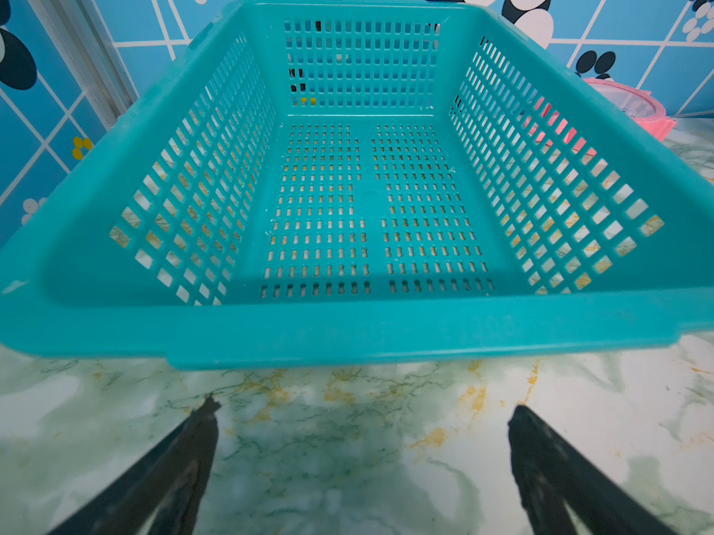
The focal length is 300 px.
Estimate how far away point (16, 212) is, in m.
0.270
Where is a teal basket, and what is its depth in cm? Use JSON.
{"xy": [332, 334], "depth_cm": 8.4}
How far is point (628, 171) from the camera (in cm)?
15.3
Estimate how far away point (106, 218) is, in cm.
11.8
